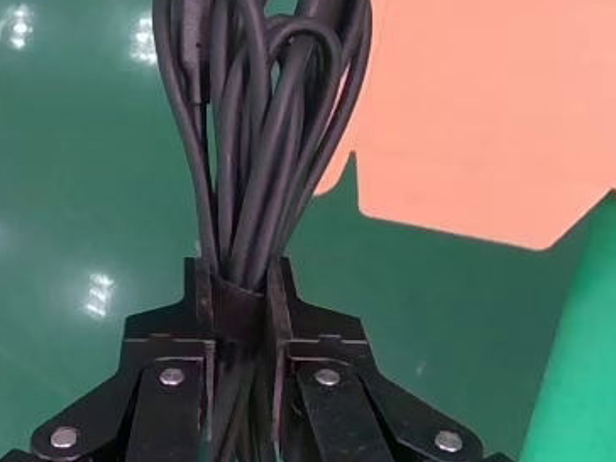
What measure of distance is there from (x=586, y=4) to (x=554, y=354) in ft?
0.715

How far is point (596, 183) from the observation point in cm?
47.2

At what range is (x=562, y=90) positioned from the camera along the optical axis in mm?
486

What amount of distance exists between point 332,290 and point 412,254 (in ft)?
0.245

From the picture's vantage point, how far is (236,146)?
15.2cm

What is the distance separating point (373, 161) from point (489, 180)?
0.290ft

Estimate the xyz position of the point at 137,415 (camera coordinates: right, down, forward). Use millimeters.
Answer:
(-26, 28, 108)

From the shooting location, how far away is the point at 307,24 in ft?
0.490

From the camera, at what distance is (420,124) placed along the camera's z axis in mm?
538

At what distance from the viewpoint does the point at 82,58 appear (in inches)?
33.33

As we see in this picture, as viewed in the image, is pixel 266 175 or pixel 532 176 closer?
pixel 266 175

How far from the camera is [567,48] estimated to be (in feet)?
1.596

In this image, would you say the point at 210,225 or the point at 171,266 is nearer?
the point at 210,225

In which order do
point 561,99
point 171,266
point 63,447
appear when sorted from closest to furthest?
point 63,447 → point 561,99 → point 171,266

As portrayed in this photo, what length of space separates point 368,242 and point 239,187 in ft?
1.426

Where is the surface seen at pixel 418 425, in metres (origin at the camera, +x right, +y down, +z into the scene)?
(0.016, 0.030, 0.115)

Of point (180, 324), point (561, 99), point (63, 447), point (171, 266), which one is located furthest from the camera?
point (171, 266)

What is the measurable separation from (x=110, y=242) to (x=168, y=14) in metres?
0.671

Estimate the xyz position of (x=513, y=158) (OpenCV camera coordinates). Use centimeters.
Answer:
(12.9, -4.6, 50.1)

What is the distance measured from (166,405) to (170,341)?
0.024m

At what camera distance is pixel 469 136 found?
1.697ft

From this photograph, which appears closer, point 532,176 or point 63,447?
point 63,447

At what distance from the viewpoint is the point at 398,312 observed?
0.566 m
